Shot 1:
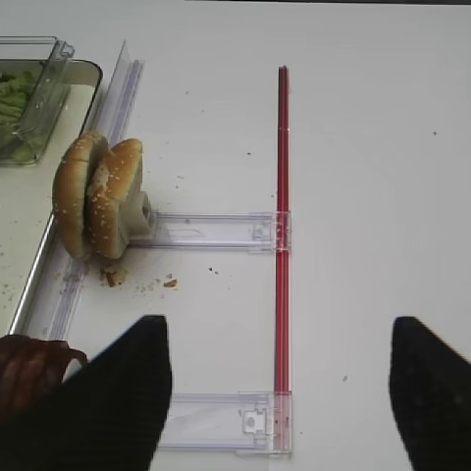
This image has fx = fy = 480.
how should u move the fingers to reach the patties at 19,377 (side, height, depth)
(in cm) 14.2 cm left, then 10.2 cm down, then 11.5 cm forward
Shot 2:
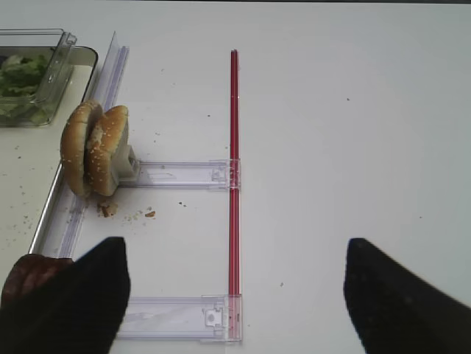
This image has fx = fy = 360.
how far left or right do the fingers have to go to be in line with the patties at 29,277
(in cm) 15.2 cm left
